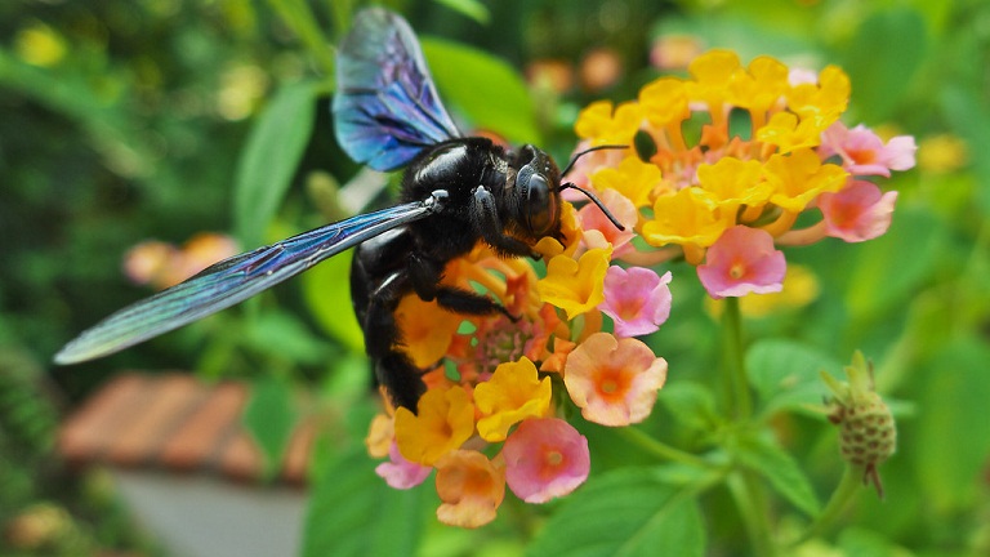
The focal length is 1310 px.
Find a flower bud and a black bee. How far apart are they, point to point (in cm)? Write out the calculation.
Flower bud: pixel (861, 420), depth ≈ 9.3 cm
Black bee: pixel (384, 237), depth ≈ 10.1 cm
Gap in the image plane ≈ 3.7 cm
Depth gap = 10.1 − 9.3 = 0.8 cm
Straight-line distance = √(gap in the image plane² + depth gap²) = √(3.7² + 0.8²) = 3.8 cm
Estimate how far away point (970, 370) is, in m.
0.143
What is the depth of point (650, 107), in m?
0.104
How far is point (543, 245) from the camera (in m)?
0.095
